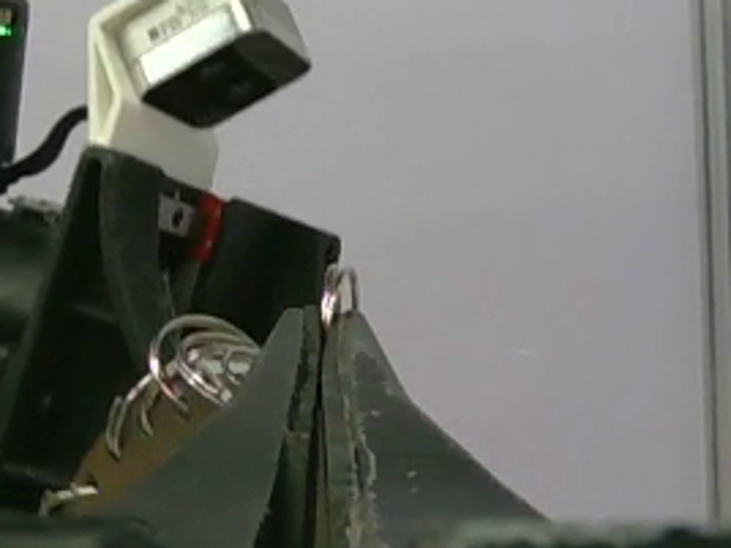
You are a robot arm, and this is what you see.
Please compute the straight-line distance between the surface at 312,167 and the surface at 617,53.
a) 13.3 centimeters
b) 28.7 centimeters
b) 28.7 centimeters
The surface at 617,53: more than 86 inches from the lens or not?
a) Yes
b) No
b) No
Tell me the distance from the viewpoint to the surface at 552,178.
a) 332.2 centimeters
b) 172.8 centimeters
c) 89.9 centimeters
c) 89.9 centimeters
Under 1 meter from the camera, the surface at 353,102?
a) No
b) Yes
b) Yes
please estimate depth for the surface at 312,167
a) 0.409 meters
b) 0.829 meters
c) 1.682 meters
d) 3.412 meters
b) 0.829 meters
